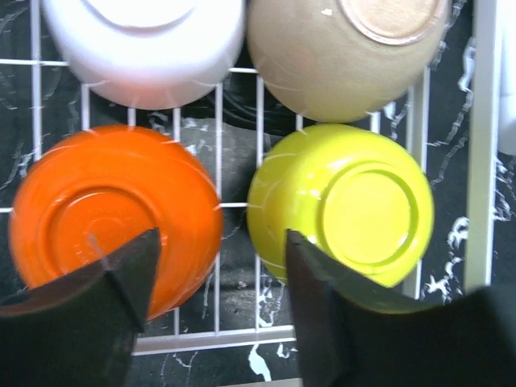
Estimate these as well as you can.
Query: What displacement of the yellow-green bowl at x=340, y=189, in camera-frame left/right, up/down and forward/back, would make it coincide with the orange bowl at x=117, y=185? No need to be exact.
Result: Left by 107 millimeters, then up by 2 millimeters, then back by 22 millimeters.
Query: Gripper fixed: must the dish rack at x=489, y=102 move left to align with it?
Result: Yep.
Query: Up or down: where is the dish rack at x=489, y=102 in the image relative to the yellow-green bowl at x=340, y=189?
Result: Up.
